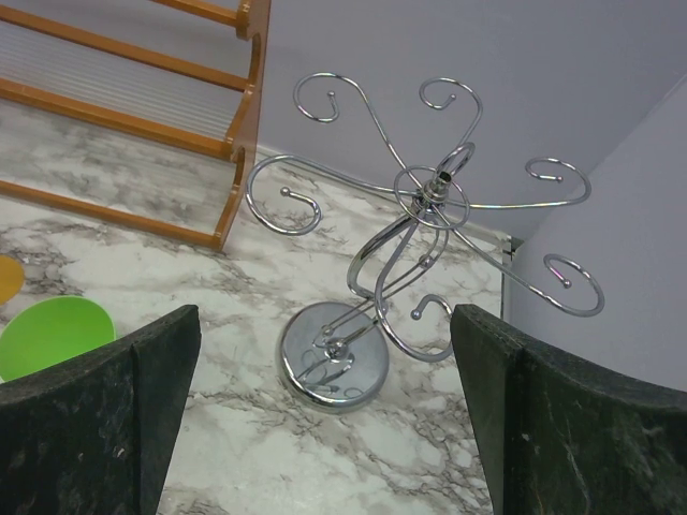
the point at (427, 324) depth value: 616 mm.
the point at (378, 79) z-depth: 599 mm.
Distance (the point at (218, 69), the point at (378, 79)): 229 mm.
